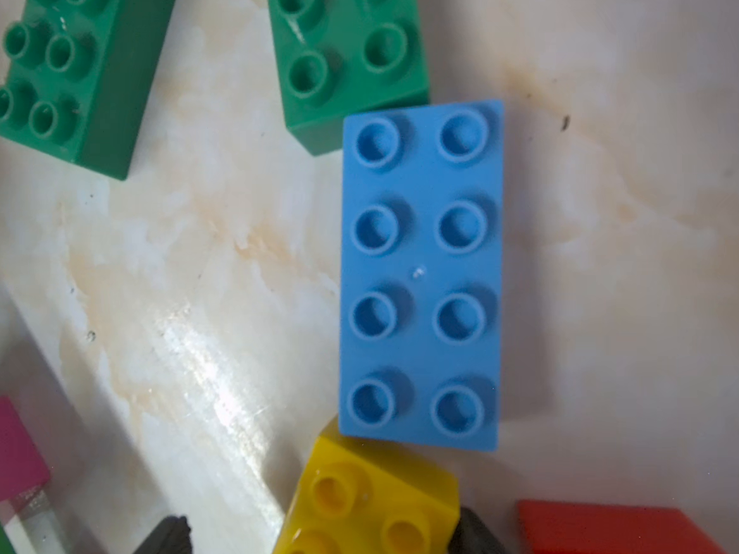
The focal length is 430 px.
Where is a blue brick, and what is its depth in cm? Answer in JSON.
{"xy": [423, 156], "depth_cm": 8.8}
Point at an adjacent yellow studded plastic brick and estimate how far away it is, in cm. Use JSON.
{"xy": [372, 517], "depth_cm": 8.9}
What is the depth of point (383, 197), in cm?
9.0
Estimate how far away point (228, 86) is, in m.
0.122
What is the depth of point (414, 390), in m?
0.087
